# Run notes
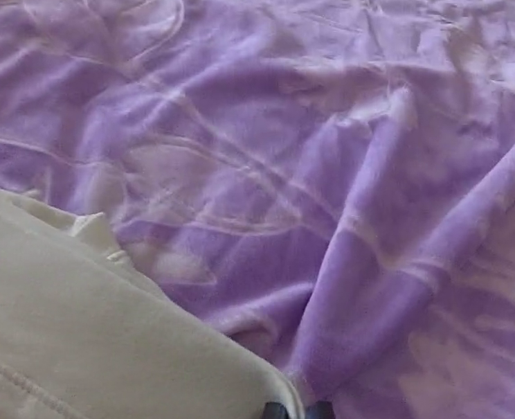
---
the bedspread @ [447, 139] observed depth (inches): 10.7
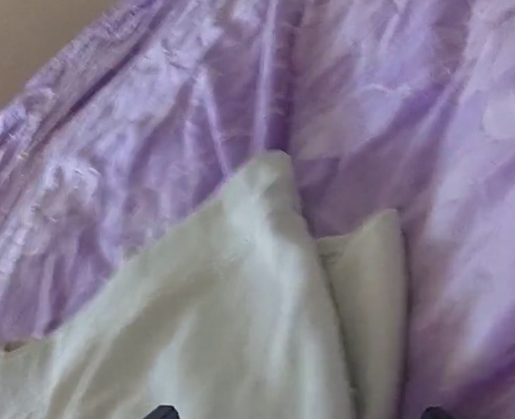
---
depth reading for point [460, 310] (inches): 5.9
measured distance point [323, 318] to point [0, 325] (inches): 14.6
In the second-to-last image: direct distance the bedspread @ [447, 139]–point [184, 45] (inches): 6.2
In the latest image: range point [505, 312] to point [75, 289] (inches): 13.4
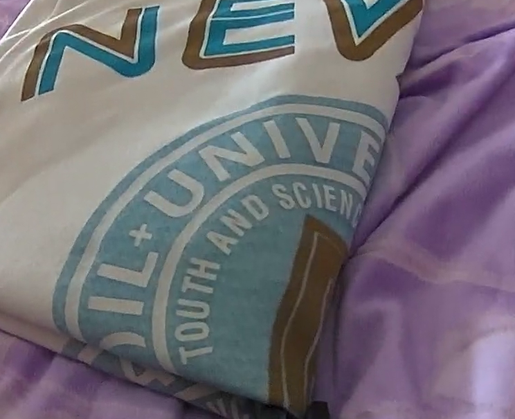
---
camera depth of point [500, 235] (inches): 6.0
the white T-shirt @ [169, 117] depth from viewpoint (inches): 7.8
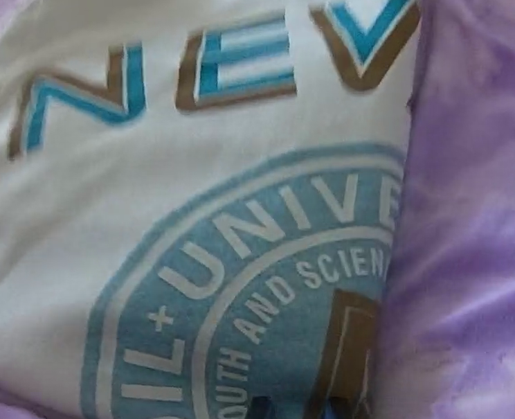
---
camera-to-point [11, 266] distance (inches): 7.1
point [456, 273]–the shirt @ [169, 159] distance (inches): 4.4
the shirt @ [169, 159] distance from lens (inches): 7.7
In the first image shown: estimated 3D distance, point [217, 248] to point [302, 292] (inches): 1.5
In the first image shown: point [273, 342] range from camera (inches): 6.9
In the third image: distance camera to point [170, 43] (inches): 9.8
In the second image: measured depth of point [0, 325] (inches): 17.2
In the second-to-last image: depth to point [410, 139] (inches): 7.7
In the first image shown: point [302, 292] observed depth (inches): 7.5
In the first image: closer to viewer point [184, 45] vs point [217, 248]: point [217, 248]
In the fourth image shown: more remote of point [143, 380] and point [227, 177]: point [227, 177]
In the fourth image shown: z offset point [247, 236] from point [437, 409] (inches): 1.5
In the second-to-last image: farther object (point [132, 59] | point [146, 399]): point [132, 59]
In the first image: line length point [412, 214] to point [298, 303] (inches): 3.0
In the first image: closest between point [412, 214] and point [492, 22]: point [412, 214]
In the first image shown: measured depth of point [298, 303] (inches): 7.4
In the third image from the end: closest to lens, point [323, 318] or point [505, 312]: point [505, 312]
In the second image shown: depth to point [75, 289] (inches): 15.5
